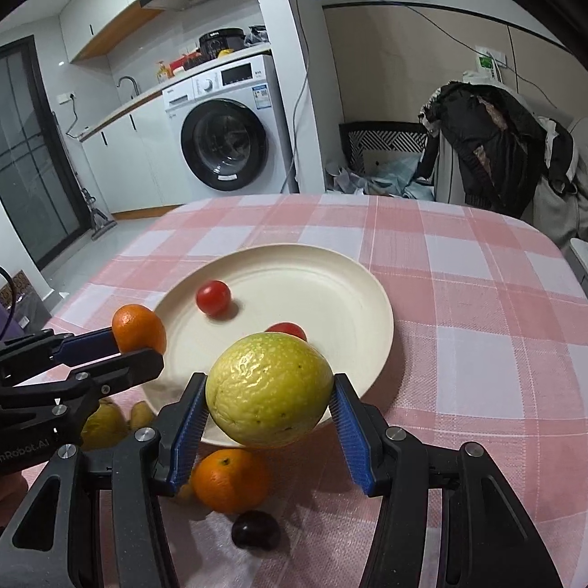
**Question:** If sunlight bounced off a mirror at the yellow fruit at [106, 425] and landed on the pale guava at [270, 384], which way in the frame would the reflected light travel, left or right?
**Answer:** right

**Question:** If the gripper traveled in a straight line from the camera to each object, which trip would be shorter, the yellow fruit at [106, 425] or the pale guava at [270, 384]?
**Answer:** the pale guava

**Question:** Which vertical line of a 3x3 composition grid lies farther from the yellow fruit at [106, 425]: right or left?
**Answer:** right

